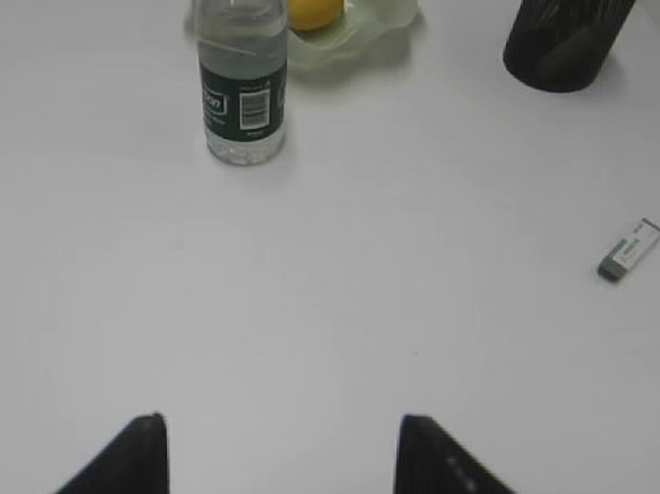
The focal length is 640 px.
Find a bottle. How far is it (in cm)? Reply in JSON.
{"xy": [241, 78], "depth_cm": 40.7}
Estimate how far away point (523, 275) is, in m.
0.42
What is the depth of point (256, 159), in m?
0.47
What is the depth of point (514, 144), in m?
0.49
